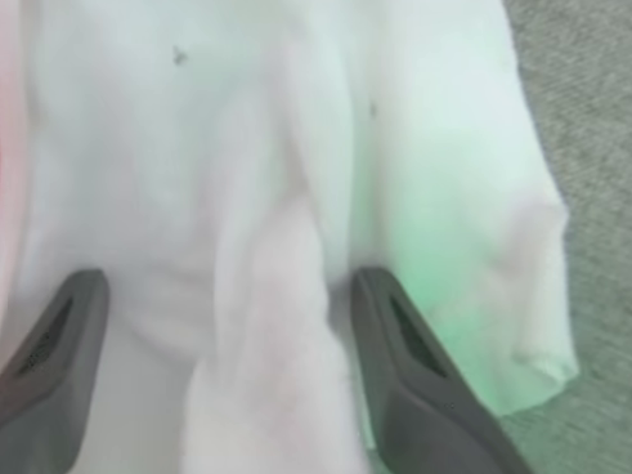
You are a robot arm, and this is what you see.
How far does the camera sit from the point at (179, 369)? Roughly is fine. 10 cm
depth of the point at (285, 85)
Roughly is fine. 9 cm
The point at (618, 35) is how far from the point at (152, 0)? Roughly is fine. 7 cm
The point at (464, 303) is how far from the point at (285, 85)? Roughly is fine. 4 cm
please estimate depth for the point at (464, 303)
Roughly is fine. 10 cm
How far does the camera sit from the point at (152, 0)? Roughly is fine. 9 cm
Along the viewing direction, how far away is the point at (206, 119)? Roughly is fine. 10 cm
